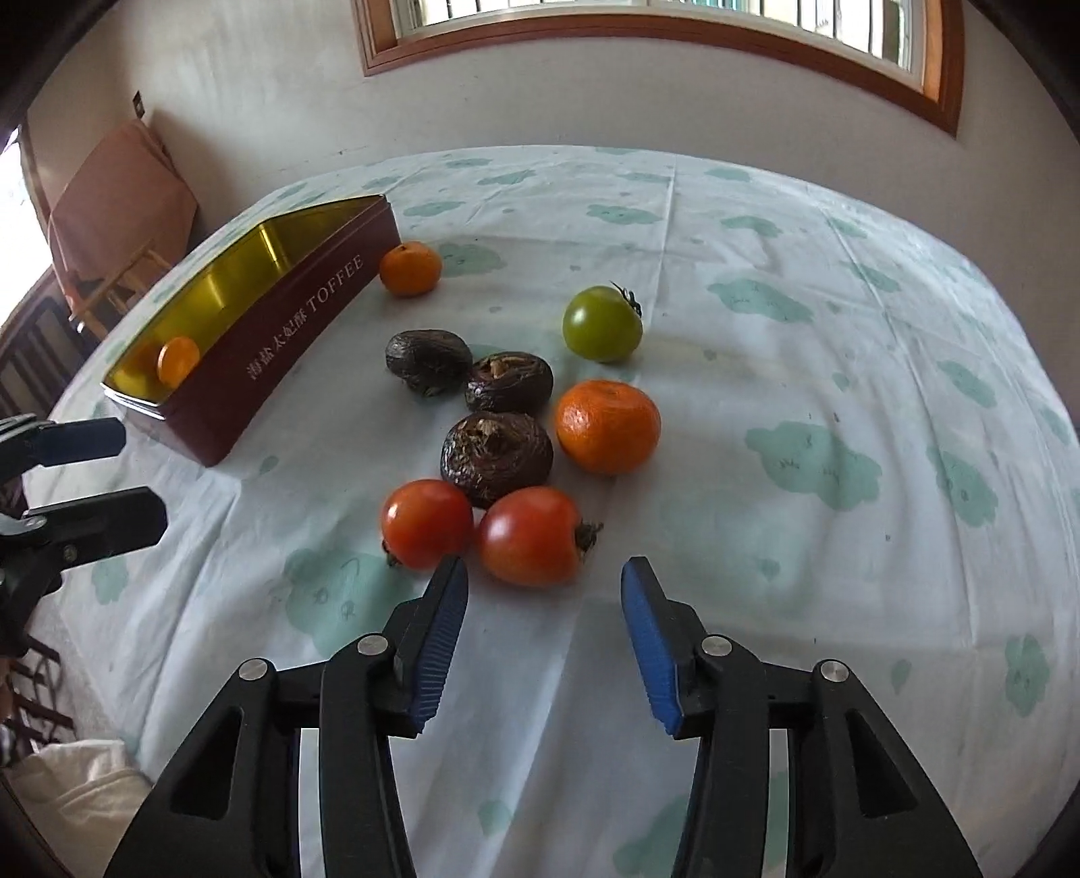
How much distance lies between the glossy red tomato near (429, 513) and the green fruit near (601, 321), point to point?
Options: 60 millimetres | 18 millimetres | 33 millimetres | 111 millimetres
111 millimetres

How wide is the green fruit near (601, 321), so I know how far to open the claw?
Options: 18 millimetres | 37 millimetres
37 millimetres

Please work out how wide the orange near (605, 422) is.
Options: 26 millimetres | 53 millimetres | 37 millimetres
37 millimetres

